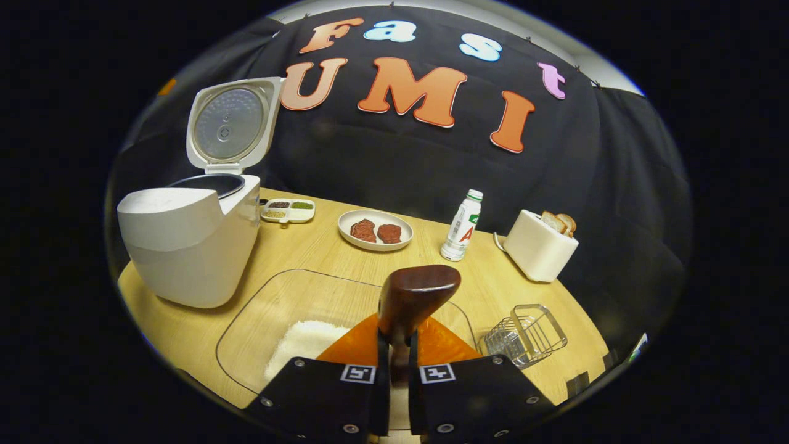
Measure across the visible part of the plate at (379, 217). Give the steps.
True size ≈ 20.8 cm
Opposite edges: (338, 222), (411, 238)
Size in the image = √((411 - 338)² + (238 - 222)²) = 75 px
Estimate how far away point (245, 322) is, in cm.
19.4
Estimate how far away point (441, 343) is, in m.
0.093
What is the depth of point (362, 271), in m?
0.388
